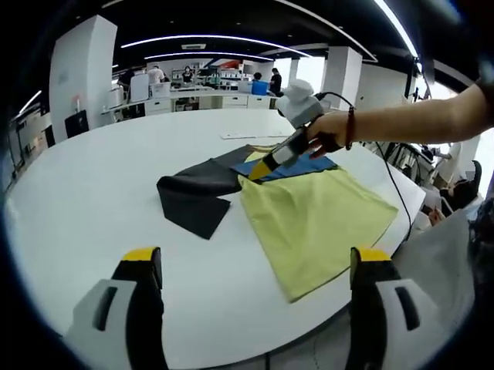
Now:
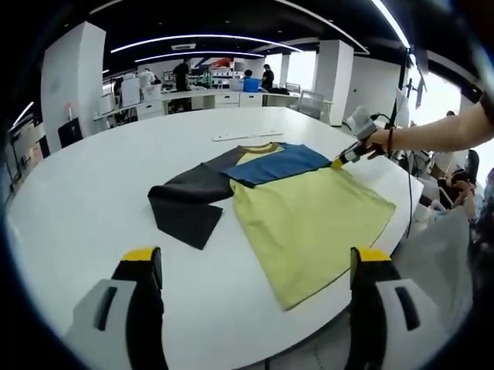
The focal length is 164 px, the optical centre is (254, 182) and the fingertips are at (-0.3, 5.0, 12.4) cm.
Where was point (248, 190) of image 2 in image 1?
[256, 186]
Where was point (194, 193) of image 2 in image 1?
[203, 186]
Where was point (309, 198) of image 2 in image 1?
[315, 196]
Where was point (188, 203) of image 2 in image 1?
[197, 194]
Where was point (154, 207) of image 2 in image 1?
[162, 197]
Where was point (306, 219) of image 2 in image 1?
[311, 215]
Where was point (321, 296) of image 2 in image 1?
[325, 289]
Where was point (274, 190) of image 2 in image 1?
[281, 187]
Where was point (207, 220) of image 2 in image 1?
[214, 212]
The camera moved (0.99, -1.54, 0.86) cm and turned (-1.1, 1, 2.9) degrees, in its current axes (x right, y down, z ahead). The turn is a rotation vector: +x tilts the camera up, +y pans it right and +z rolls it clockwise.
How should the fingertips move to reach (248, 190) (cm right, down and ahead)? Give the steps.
In image 1: (256, 186)
Lens distortion: small
Without the rotation = (256, 186) rotated by (1.1, -1, -2.9) degrees = (253, 183)
Parallax in y = 183 - 190 = -7 px, too small to triangulate
Depth by eye ≈ 32.5 cm
Right of the camera = (x - centre x) × depth / focal length = (248 - 254) × 32.5 / 164 = -1.2 cm
Down from the camera = (y - centre y) × depth / focal length = (190 - 182) × 32.5 / 164 = 1.6 cm
From the fingertips = (right, down, depth) - fingertips = (-1.2, 1.6, 32.5) - (-0.3, 5.0, 12.4) = (-0.9, -3.4, 20.1) cm
Between the fingers? no
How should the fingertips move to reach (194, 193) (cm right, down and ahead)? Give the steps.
In image 1: (203, 186)
Lens distortion: small
Without the rotation = (203, 186) rotated by (1.1, -1, -2.9) degrees = (200, 186)
Parallax in y = 186 - 193 = -7 px, too small to triangulate
Depth by eye ≈ 29.1 cm
Right of the camera ≈ -11.1 cm
Down from the camera ≈ 2.1 cm
From the fingertips = (right, down, depth) - fingertips = (-11.1, 2.1, 29.1) - (-0.3, 5.0, 12.4) = (-10.8, -2.9, 16.7) cm
Between the fingers? no
